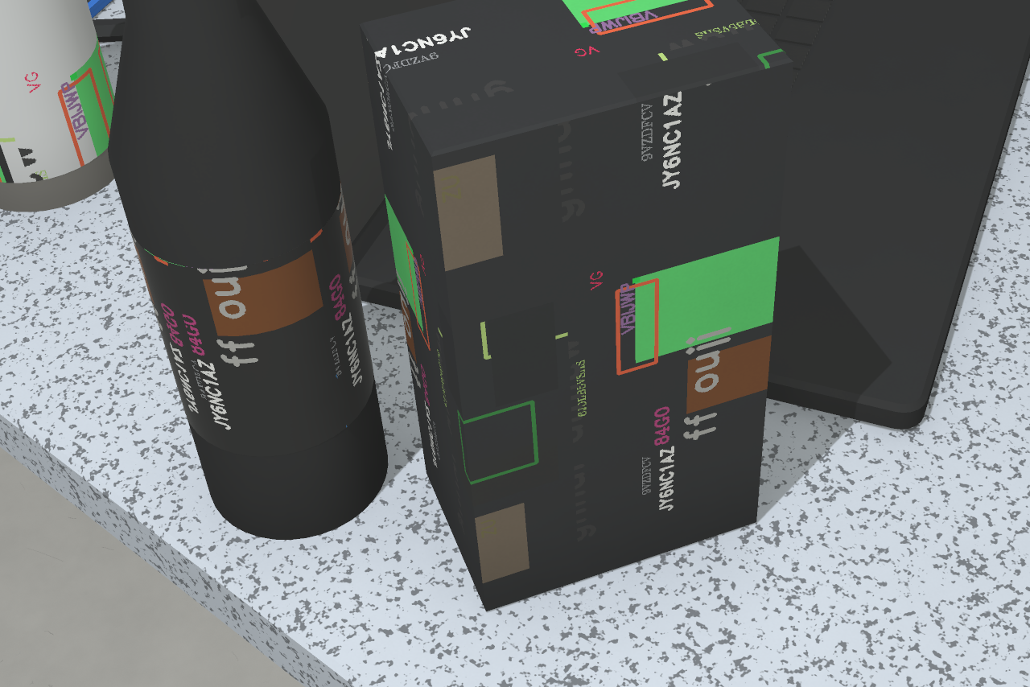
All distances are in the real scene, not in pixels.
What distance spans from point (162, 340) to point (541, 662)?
20.0cm

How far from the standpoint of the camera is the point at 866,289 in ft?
1.766

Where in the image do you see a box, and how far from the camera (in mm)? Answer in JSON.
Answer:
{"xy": [583, 270], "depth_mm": 382}

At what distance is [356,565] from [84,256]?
0.197 meters

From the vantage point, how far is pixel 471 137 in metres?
0.346

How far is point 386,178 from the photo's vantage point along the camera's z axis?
41.1cm

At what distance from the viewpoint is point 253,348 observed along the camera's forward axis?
0.428 m

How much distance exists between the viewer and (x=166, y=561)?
0.504 m

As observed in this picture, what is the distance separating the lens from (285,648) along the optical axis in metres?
0.472

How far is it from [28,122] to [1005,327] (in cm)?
37.4

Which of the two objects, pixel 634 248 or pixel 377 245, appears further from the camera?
pixel 377 245

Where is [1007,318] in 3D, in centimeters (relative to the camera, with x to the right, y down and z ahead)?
(17.5, -0.9, 54.0)

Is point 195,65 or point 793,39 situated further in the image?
point 793,39

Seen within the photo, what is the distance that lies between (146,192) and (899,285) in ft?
0.895

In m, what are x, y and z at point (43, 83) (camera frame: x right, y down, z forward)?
(-0.180, -0.099, 0.582)

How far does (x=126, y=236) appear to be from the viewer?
603 mm

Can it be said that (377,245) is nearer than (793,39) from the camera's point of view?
Yes

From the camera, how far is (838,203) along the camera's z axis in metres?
0.574
